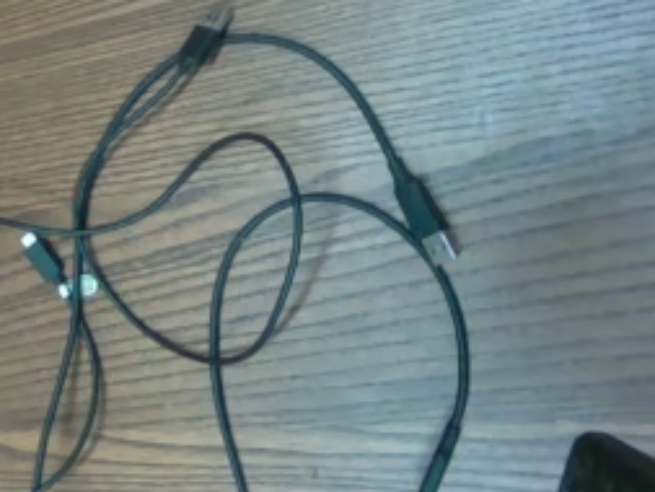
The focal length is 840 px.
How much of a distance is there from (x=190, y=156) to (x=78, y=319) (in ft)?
0.353

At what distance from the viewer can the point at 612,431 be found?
1.264ft

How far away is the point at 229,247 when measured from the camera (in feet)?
1.350

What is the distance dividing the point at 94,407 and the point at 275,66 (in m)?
0.198

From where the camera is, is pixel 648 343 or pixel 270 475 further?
pixel 270 475

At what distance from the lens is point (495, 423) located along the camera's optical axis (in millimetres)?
395

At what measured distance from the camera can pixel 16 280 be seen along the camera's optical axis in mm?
444

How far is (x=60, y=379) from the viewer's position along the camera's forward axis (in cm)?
42.9

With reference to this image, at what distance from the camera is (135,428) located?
0.435 meters

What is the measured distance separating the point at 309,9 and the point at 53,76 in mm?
143

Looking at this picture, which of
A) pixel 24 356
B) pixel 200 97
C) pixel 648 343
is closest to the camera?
pixel 648 343

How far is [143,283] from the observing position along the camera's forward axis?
427mm

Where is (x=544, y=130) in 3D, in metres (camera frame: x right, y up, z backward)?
(0.090, 0.050, -0.378)

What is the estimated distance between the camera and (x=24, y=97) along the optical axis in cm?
43.3

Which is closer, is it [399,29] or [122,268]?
[399,29]

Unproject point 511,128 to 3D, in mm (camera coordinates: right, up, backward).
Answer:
(77, 51, -381)

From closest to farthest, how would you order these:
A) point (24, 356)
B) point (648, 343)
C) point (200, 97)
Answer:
point (648, 343) → point (200, 97) → point (24, 356)

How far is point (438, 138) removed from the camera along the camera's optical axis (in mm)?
388

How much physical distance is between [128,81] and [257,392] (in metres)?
0.169

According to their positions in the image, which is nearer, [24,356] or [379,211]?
[379,211]

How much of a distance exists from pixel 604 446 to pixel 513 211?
293 mm

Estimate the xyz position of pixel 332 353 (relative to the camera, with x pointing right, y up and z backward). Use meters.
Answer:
(0.000, -0.050, -0.408)

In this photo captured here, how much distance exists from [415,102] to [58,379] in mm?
227
